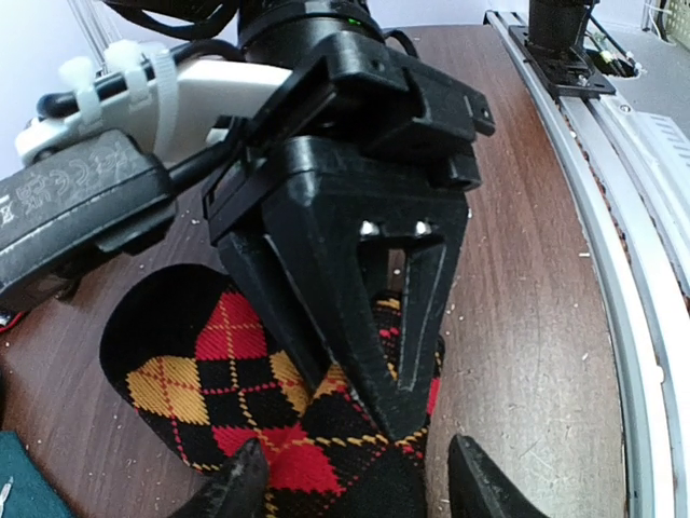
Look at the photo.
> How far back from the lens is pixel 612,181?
0.189 m.
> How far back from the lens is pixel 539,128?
0.232 m.
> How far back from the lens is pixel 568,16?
0.243 m.
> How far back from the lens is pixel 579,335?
0.139 m.
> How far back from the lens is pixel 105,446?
0.143 m.
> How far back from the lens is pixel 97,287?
0.216 m.
